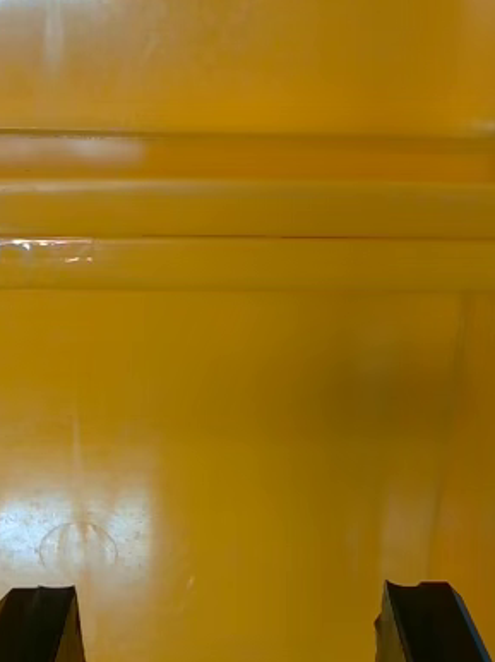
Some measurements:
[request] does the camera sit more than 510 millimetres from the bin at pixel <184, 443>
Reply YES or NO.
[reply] NO
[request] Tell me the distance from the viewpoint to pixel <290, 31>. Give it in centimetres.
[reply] 21.5 centimetres
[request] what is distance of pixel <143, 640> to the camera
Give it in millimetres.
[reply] 306 millimetres
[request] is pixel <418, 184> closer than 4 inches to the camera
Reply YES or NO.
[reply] NO
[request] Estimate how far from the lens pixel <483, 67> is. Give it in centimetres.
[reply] 22.3 centimetres
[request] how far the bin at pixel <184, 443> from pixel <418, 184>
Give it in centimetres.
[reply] 14.5 centimetres
